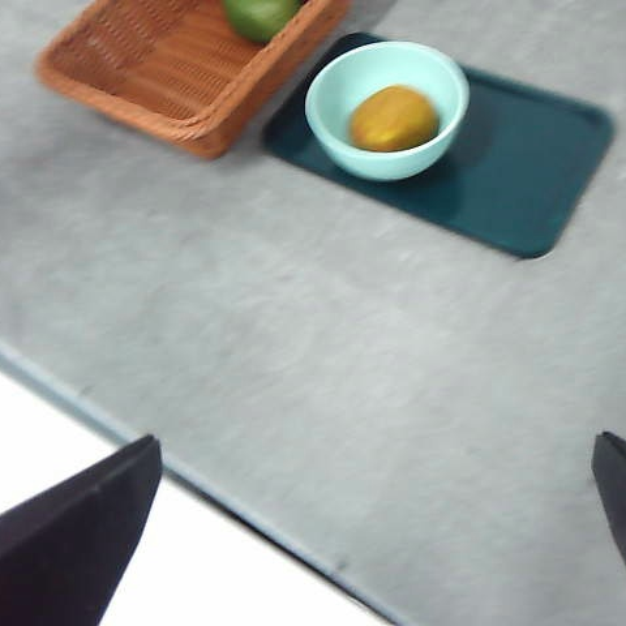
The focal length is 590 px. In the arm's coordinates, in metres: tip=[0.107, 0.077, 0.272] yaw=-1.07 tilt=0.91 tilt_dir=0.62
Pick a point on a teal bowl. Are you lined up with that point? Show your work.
Teal bowl: pixel (386, 168)
Spot straight below the gripper: (436, 586)
Offset right in the image ≈ -0.024 m
Offset up in the image ≈ 0.282 m
Image right, in the arm's axes = (cos(yaw), sin(yaw)) = (cos(-1.07), sin(-1.07)) = (0.480, -0.877)
Image up, in the arm's axes = (-sin(yaw), cos(yaw)) = (0.877, 0.480)
Move = offset right × image right + offset up × image up = -0.024 × (0.480, -0.877) + 0.282 × (0.877, 0.480) = (0.236, 0.156) m
Goal = tip + move = (0.107, 0.077) + (0.236, 0.156) = (0.343, 0.233) m
Distance to move = √(0.236² + 0.156²) = 0.283 m
Lined up (within 0.02 m)? 0.283 ≥ 0.02, so no
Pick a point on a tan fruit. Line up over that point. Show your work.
Tan fruit: pixel (393, 118)
Spot straight below the gripper: (436, 586)
Offset right in the image ≈ -0.017 m
Offset up in the image ≈ 0.321 m
Image right, in the arm's axes = (cos(yaw), sin(yaw)) = (cos(-1.07), sin(-1.07)) = (0.480, -0.877)
Image up, in the arm's axes = (-sin(yaw), cos(yaw)) = (0.877, 0.480)
Move = offset right × image right + offset up × image up = -0.017 × (0.480, -0.877) + 0.321 × (0.877, 0.480) = (0.273, 0.169) m
Goal = tip + move = (0.107, 0.077) + (0.273, 0.169) = (0.380, 0.246) m
Distance to move = √(0.273² + 0.169²) = 0.321 m
Lined up before the move (within 0.02 m)? 0.321 ≥ 0.02, so no
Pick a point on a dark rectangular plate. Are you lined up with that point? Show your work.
Dark rectangular plate: pixel (530, 157)
Spot straight below the gripper: (436, 586)
Offset right in the image ≈ 0.089 m
Offset up in the image ≈ 0.315 m
Image right, in the arm's axes = (cos(yaw), sin(yaw)) = (cos(-1.07), sin(-1.07)) = (0.480, -0.877)
Image up, in the arm's axes = (-sin(yaw), cos(yaw)) = (0.877, 0.480)
Move = offset right × image right + offset up × image up = 0.089 × (0.480, -0.877) + 0.315 × (0.877, 0.480) = (0.319, 0.073) m
Goal = tip + move = (0.107, 0.077) + (0.319, 0.073) = (0.426, 0.150) m
Distance to move = √(0.319² + 0.073²) = 0.327 m
Lined up (within 0.02 m)? 0.327 ≥ 0.02, so no
